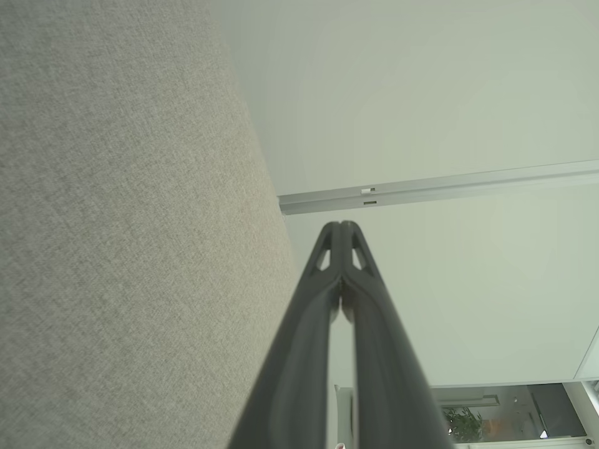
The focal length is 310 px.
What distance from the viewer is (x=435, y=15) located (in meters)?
0.505

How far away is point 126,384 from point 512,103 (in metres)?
0.730

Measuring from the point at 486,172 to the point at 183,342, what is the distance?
71.5cm

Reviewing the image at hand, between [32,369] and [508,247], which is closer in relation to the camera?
[32,369]

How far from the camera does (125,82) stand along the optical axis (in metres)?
0.181

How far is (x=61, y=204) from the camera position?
0.468 ft

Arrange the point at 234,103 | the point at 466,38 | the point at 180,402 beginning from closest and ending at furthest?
the point at 180,402 < the point at 234,103 < the point at 466,38

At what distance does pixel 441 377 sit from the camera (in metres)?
1.234

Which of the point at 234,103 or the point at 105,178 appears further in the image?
the point at 234,103

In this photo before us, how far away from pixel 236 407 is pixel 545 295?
1.012 meters

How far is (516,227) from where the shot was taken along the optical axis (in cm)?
74.1

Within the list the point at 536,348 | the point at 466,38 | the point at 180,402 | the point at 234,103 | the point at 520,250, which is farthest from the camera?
the point at 536,348

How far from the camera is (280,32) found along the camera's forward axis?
58.7 centimetres

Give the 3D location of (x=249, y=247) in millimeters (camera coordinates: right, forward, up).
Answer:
(-49, 317, -23)

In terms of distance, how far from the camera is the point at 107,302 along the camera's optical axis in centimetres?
16.1

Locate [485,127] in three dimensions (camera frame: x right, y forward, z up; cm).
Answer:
(39.6, 60.3, 20.7)

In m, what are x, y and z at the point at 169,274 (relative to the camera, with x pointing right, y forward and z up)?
(-0.082, 0.204, -0.032)

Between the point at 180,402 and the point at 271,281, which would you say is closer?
the point at 180,402

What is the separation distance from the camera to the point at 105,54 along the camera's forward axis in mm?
169

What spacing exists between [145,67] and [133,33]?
2.0 cm

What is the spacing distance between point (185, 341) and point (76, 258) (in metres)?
0.094

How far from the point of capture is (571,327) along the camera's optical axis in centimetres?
91.4

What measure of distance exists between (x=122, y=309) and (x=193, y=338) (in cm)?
6.5
